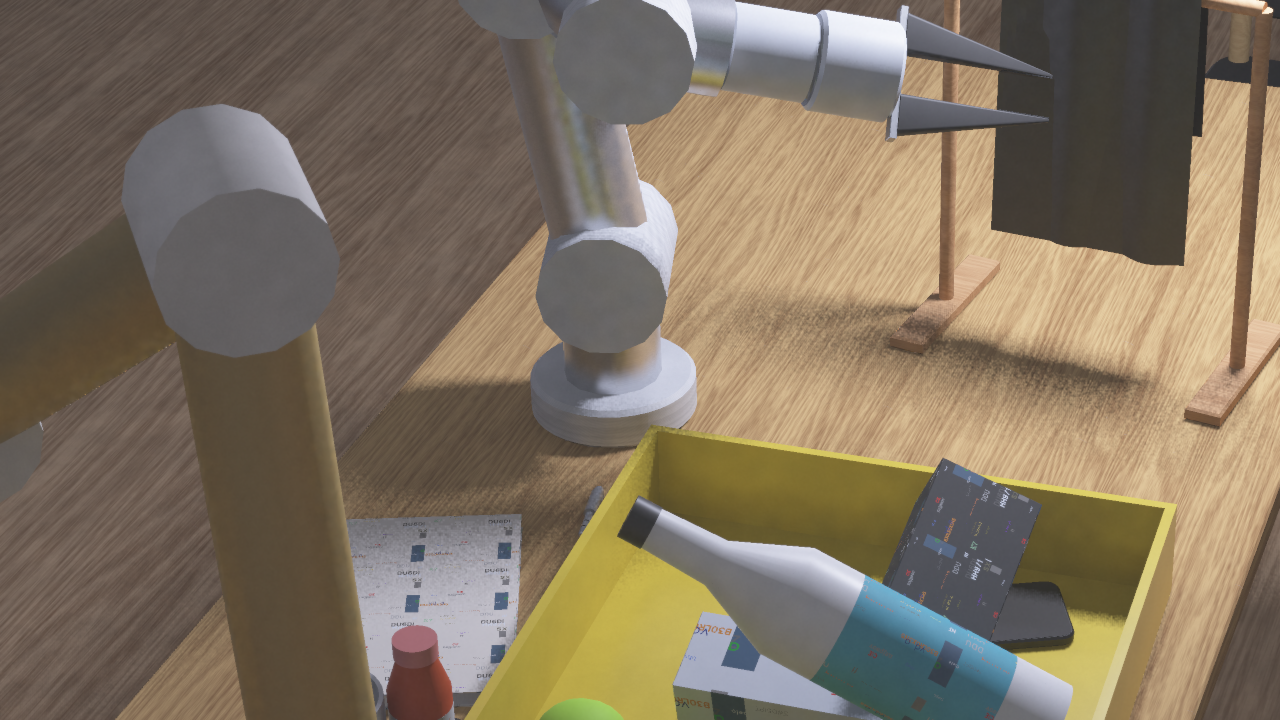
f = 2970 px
(1) What's the distance to the box near (962, 547) from the camera position? Use a full sentence.
Solution: The estimated depth of the box near (962, 547) from the camera is 1.99 m.
(2) Can you estimate how far the surface at (22, 718) is from the surface at (691, 613)? Use a full sentence.
Solution: distance from the surface at (691, 613) to the surface at (22, 718) is roughly 1.67 m
(3) How far is the surface at (1225, 317) to the surface at (989, 150)? Use a full sentence.
Solution: Between the surface at (1225, 317) and the surface at (989, 150), the distance is 0.37 m.
(4) Looking at this photo, what's the depth of the plug near (592, 507)? Use a full sentence.
Solution: Seen from the camera, the plug near (592, 507) lies at a depth of 2.28 m.
(5) Is the bottle near (850, 629) more than 4 m from where the picture was taken? Answer yes or no.
Solution: no
(6) How much more distant from the viewpoint is the surface at (498, 87) than the surface at (691, 613)? Use a full sentence.
Solution: Along the optical axis, the surface at (498, 87) is offset behind the surface at (691, 613) by 2.94 m.
